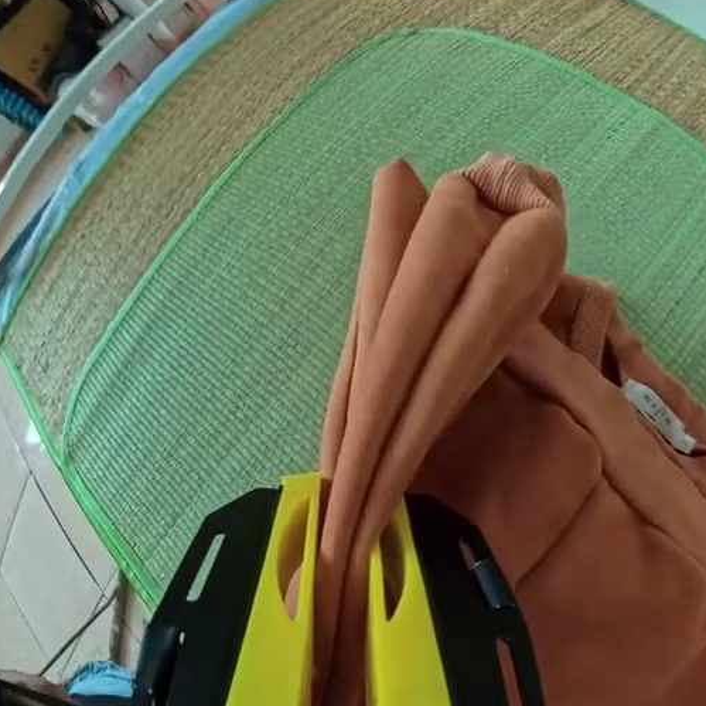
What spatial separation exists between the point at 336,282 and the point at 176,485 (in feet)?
0.82

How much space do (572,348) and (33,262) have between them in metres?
0.76

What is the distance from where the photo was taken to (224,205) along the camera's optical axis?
43.7 cm

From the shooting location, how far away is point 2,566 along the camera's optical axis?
56.00 inches

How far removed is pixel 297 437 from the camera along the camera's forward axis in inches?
13.08

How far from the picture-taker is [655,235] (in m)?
0.30

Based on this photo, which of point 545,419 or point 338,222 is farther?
point 338,222

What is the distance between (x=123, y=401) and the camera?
0.41 m

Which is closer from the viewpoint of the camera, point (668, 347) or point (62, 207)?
point (668, 347)

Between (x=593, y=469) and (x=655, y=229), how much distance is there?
23.0 cm

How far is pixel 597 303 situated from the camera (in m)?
0.28

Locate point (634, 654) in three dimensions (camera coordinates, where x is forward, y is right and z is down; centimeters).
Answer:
(17.4, 20.0, 18.3)

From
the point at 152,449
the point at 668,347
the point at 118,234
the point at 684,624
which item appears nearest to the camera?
the point at 684,624

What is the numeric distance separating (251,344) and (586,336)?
0.941ft

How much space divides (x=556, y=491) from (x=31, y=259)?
0.80 m

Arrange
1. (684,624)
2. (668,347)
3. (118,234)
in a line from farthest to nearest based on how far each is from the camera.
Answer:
(118,234), (668,347), (684,624)

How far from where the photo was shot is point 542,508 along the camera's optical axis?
22.9 cm

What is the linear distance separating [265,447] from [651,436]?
0.31 metres

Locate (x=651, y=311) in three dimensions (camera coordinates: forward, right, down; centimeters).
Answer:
(28.2, 24.1, -5.2)

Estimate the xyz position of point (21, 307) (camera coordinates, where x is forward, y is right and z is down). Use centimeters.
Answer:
(53.9, -53.8, -12.1)

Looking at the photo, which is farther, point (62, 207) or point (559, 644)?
point (62, 207)

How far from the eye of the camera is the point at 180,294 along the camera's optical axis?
420 mm

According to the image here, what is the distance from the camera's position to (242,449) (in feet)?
1.14
